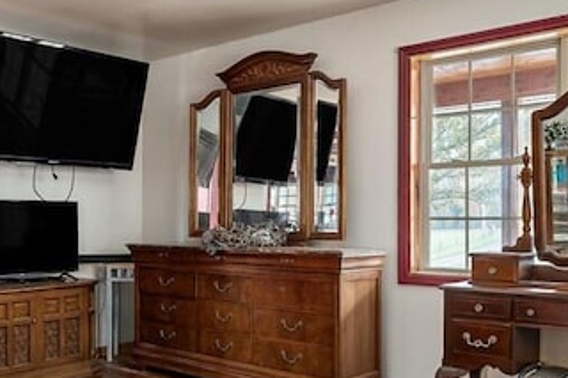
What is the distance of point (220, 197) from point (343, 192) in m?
1.05

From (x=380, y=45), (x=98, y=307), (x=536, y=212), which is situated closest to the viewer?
(x=536, y=212)

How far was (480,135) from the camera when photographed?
3952mm

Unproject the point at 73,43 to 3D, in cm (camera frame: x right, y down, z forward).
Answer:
(-169, -116, 508)

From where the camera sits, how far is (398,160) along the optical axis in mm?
4135

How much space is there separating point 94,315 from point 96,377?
0.51 m

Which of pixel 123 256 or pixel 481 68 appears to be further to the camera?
pixel 123 256

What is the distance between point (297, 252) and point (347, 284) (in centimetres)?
35

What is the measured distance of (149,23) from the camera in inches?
180

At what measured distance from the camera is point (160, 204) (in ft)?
18.0

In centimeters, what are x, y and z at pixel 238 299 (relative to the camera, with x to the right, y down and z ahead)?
(-30, 72, 417)

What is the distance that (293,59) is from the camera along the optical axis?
452 cm

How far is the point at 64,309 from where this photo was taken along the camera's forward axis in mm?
4431

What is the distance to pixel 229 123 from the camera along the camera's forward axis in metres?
4.89

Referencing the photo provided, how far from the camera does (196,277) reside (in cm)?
440

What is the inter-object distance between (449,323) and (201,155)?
247 cm

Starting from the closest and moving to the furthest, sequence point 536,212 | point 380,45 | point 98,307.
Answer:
point 536,212, point 380,45, point 98,307

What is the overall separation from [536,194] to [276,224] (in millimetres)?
1728

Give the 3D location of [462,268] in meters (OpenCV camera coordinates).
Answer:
(1.06, 0.48, 3.94)

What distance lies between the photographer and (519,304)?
126 inches

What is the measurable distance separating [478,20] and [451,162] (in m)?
0.84

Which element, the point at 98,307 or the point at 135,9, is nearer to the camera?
the point at 135,9

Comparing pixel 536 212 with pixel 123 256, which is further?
pixel 123 256
